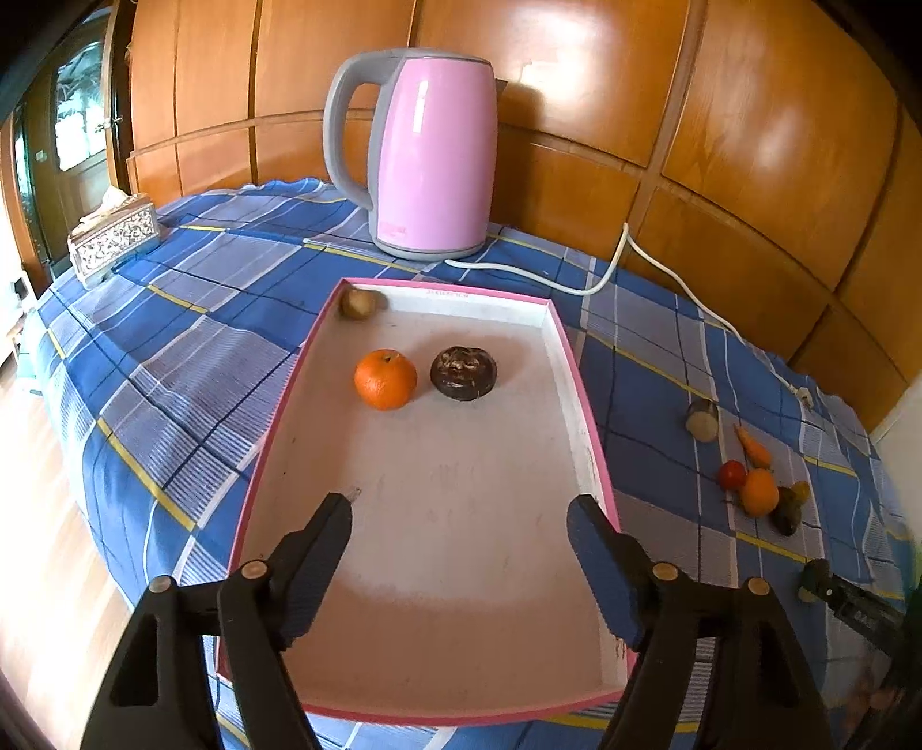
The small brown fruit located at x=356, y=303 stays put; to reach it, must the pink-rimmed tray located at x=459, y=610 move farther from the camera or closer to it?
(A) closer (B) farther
B
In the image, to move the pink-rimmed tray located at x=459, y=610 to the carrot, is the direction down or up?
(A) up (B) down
A
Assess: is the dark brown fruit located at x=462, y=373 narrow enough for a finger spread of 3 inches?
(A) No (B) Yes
B
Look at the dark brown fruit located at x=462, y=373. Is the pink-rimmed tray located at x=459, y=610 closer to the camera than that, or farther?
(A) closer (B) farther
A
